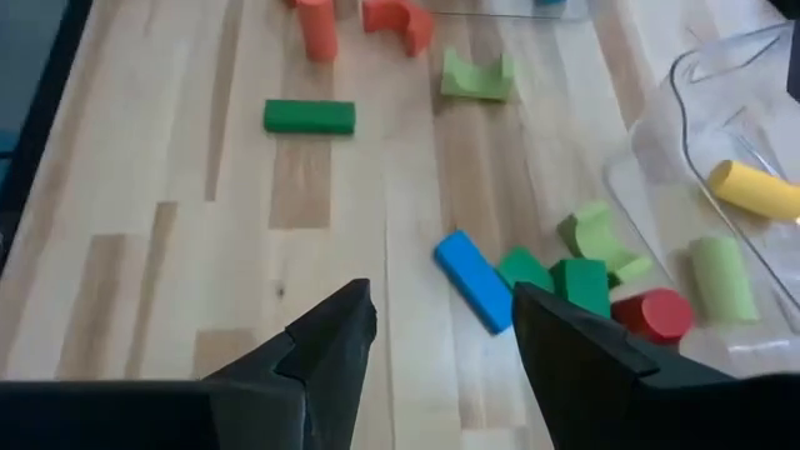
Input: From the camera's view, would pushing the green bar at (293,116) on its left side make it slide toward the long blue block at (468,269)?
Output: Yes
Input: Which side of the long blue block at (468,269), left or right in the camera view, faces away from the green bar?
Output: Right
